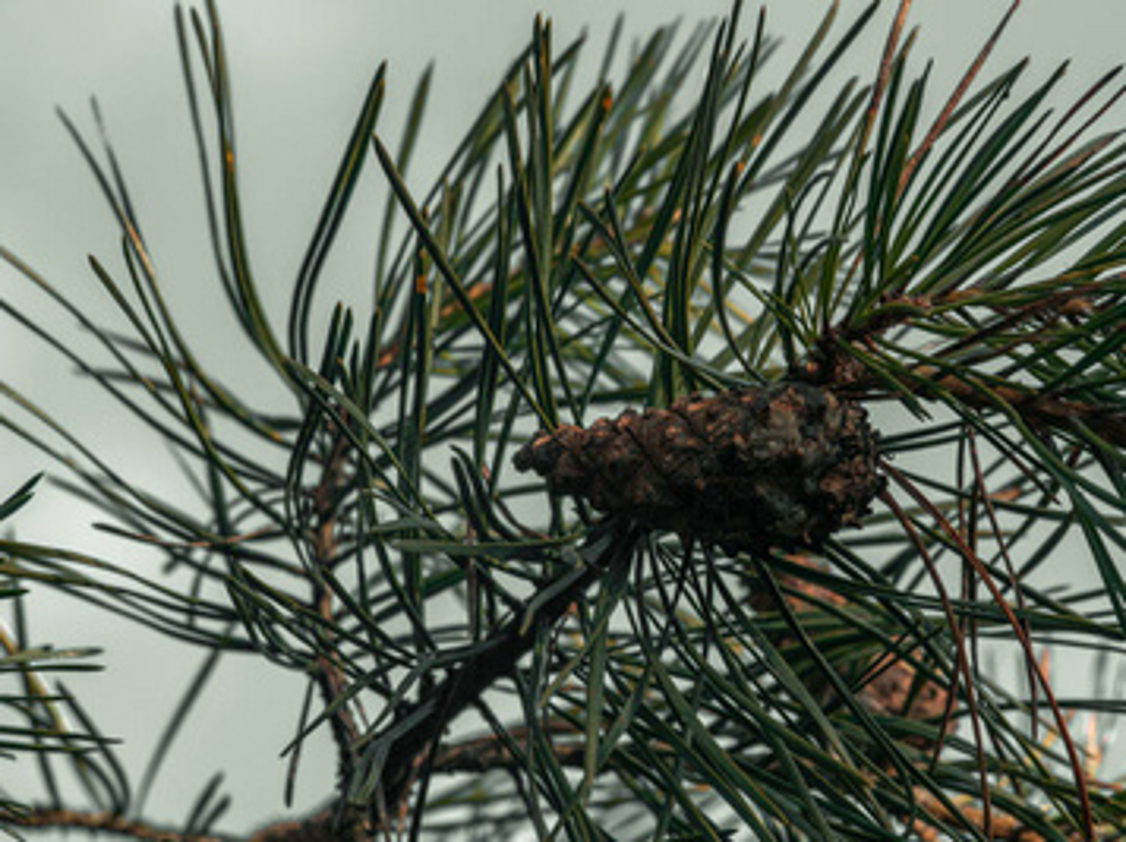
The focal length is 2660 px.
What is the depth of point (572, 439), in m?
0.368
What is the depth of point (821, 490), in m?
0.351
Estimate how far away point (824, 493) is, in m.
0.351
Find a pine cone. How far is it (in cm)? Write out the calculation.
Position in the image: (723, 468)
Edges: (515, 465), (875, 468)
Size in the image = sqrt((875 - 515)^2 + (468 - 465)^2) = 360 px
True size: about 4.8 cm
Distance from the camera = focal length * true size / size in the image = 2660 * 4.8 / 360 = 35.5 cm
